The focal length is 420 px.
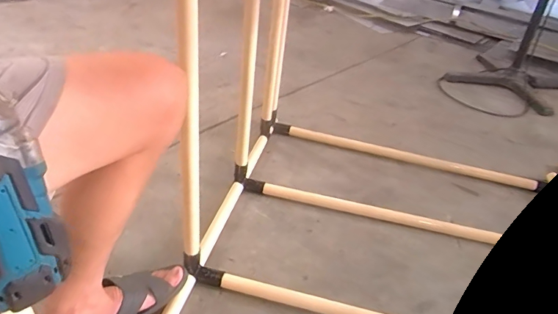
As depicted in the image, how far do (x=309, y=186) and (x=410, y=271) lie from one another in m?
0.32

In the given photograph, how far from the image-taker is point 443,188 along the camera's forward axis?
1135 millimetres

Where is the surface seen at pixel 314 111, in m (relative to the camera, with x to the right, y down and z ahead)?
(0.123, -0.156, 1.438)

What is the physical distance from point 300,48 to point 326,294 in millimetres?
1416

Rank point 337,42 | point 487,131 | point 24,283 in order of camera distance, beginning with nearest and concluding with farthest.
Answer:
1. point 24,283
2. point 487,131
3. point 337,42

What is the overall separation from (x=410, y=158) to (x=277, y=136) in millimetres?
391

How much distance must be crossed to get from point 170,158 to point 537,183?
101.0 centimetres

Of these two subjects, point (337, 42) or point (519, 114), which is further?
point (337, 42)

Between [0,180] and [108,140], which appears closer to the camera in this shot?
[0,180]

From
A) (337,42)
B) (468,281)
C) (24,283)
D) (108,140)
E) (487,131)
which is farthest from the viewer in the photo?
(337,42)

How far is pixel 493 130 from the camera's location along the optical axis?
1.46 metres

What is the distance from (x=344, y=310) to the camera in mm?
763

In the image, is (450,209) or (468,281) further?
(450,209)

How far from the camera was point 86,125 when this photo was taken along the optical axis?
0.44m

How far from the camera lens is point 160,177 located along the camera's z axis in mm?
1070

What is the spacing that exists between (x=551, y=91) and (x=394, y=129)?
0.87 meters

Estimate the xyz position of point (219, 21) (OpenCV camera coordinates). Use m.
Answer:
(-0.288, -0.660, 2.028)

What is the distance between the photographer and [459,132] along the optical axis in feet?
4.74

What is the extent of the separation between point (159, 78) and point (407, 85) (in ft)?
4.58

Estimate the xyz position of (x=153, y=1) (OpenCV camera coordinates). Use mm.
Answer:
(-711, -886, 2363)

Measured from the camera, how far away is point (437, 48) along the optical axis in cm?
216.0

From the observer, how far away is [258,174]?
3.678 ft

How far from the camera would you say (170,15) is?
2334 millimetres
